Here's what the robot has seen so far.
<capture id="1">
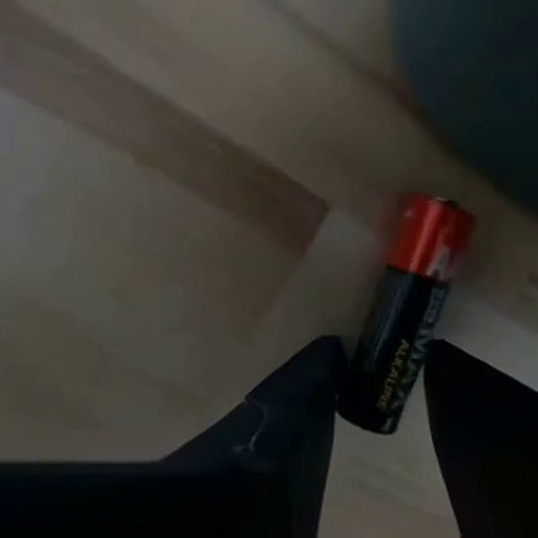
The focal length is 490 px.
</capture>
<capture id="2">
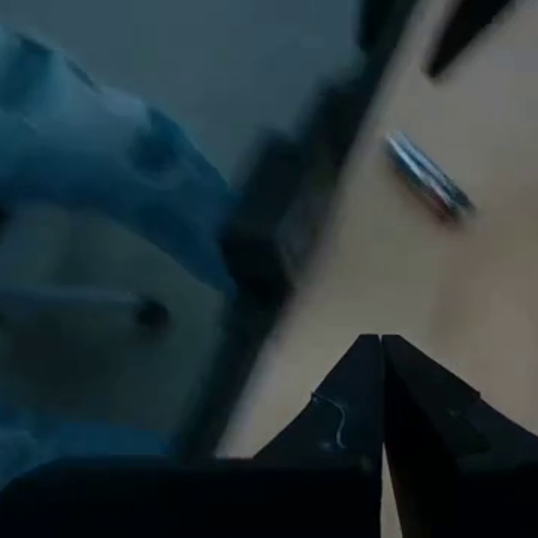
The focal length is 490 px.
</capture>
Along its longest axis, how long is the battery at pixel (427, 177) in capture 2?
5.2 cm
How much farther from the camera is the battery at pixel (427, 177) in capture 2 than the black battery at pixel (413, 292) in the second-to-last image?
12.8 cm
